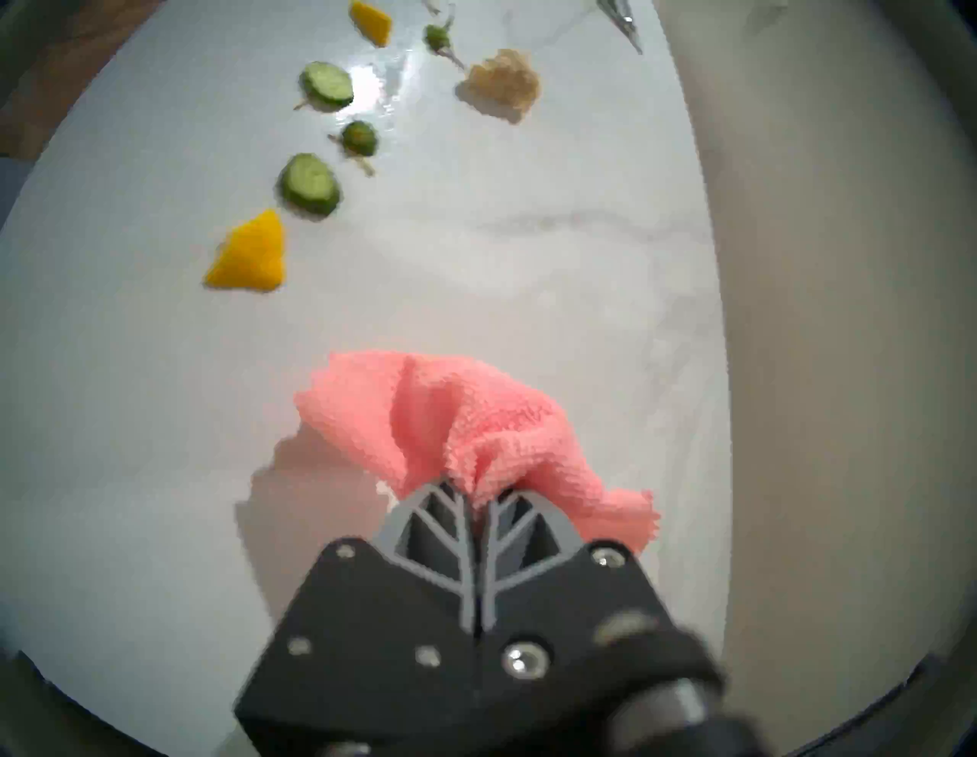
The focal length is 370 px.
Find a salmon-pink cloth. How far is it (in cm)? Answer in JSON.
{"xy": [449, 417], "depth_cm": 11.5}
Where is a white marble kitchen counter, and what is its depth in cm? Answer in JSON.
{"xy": [529, 264], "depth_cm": 27.3}
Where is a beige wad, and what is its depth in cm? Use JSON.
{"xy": [502, 78], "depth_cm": 25.0}
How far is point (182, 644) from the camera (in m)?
0.108
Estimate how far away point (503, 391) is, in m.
0.113
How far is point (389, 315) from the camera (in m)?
0.188
